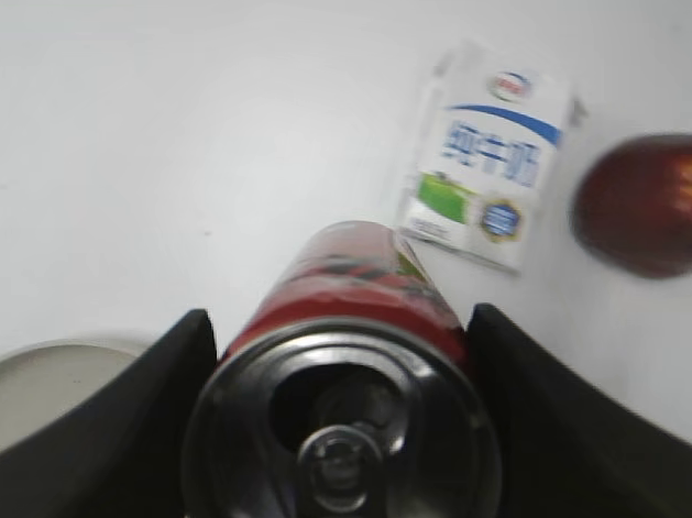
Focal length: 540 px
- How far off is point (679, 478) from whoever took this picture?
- 62 mm
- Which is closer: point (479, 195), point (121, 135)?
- point (479, 195)
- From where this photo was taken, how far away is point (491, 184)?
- 261 mm
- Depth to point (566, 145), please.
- 299 mm
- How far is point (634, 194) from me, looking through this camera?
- 240 mm
